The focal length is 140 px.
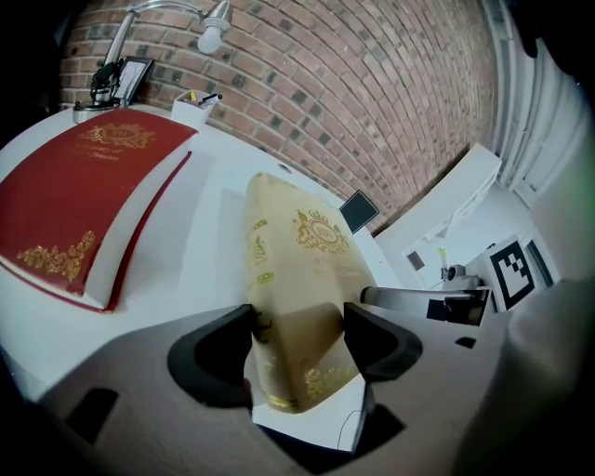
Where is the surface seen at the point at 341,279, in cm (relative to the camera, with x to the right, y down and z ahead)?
(3.7, 3.5, 11.1)

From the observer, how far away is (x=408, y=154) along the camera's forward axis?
60.5 centimetres

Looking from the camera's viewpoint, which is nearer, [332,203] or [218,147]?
[218,147]

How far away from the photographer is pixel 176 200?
138 mm

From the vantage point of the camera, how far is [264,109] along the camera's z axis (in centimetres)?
35.6

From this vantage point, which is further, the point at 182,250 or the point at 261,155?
the point at 261,155

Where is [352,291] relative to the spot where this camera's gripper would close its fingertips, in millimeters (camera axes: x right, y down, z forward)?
(40, -6, 2)

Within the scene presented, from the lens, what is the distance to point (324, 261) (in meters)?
0.11

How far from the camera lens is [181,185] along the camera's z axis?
15.6 cm

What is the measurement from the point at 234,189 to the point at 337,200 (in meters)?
0.52

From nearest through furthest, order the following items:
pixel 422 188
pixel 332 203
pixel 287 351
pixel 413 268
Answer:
pixel 287 351 → pixel 332 203 → pixel 422 188 → pixel 413 268

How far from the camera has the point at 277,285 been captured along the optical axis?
8.1 cm

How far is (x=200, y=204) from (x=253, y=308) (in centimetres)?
15.4

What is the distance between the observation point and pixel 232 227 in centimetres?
17.3

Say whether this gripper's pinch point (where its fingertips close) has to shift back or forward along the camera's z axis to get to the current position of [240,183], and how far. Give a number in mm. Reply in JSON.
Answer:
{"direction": "forward", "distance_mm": 135}

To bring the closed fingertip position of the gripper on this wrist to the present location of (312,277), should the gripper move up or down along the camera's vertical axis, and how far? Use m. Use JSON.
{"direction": "up", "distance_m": 0.024}

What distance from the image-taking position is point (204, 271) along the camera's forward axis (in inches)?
4.69

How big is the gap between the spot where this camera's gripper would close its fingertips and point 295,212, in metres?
0.08

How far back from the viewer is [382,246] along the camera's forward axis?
1.07 metres

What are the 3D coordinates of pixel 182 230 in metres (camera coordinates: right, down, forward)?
(-0.123, -0.008, 0.126)

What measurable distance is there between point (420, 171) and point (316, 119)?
831 millimetres

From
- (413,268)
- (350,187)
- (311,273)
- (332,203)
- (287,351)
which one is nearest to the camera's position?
(287,351)

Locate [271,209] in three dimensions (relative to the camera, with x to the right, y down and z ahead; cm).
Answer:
(-2.1, -2.2, 10.9)

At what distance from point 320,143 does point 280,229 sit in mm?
548

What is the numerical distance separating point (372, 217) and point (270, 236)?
0.34 meters

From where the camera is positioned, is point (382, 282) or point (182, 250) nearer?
point (182, 250)

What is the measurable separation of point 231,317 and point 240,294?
0.07 m
